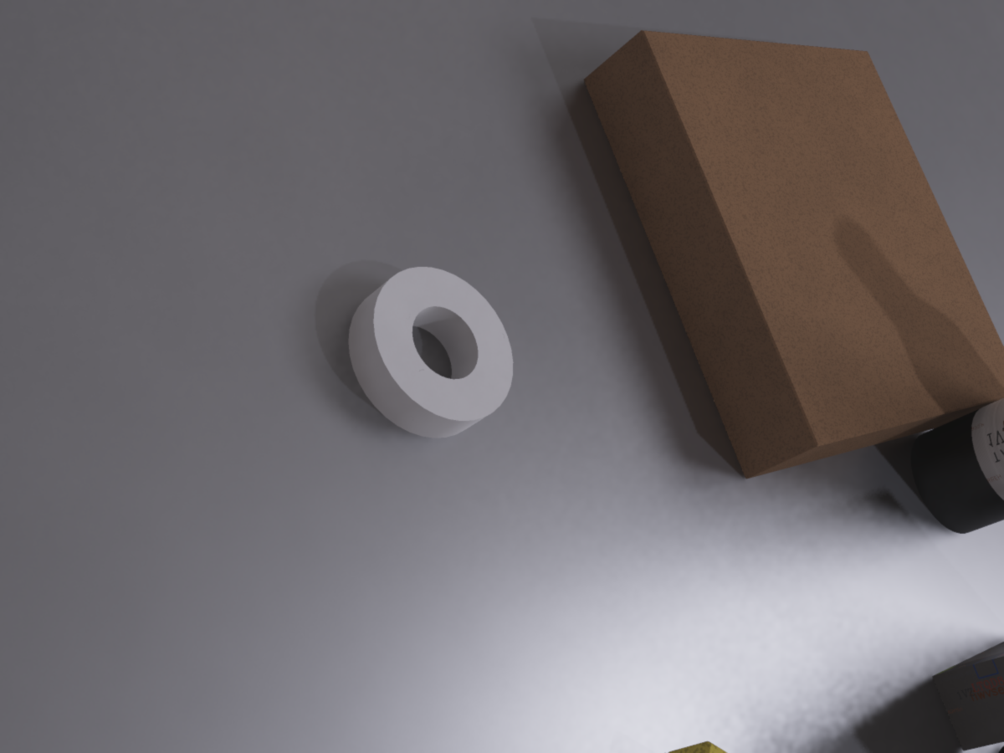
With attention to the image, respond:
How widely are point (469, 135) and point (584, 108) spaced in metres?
0.088

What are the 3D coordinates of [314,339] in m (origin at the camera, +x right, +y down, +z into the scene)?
(-0.073, -0.014, 0.524)

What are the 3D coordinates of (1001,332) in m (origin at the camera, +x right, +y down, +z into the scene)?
(0.320, -0.028, 0.862)

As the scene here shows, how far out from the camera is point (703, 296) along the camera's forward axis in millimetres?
655

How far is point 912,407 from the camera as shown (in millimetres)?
677

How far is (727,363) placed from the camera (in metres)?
0.649

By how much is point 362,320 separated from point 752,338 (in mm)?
204

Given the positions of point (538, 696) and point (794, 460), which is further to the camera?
point (794, 460)

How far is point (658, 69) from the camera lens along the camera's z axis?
66.0cm

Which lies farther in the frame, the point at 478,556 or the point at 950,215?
the point at 950,215

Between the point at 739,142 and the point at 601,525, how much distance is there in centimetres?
22.0

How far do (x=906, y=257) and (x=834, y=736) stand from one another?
0.266 meters

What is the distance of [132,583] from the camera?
0.440 meters

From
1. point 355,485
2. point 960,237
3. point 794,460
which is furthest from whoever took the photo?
point 960,237

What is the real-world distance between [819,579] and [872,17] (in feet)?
1.485

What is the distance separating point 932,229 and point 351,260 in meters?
0.372

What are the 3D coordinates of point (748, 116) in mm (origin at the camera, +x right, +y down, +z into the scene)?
(127, -133, 691)

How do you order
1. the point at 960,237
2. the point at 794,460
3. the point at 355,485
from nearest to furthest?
the point at 355,485
the point at 794,460
the point at 960,237

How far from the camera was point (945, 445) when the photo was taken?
0.725m

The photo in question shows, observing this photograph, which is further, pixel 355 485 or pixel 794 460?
pixel 794 460

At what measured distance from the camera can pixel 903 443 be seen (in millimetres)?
743

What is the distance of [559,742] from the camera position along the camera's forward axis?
1.703ft

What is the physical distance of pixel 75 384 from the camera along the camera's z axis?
45.5 centimetres
